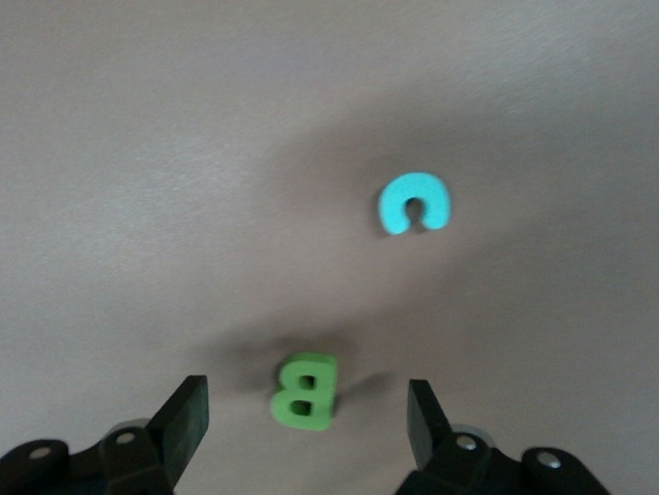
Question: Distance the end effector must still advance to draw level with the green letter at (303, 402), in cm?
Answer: 1.0 cm

